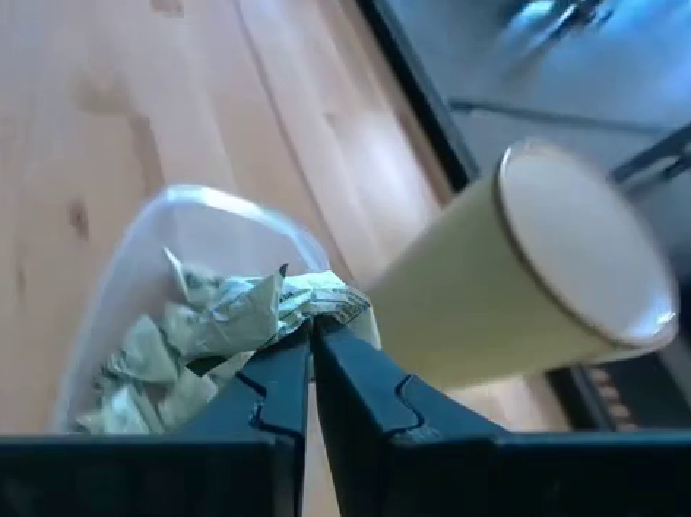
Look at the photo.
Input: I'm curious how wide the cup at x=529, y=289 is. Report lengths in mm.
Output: approximately 92 mm
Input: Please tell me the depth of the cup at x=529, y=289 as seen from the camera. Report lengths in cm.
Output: approximately 17.4 cm
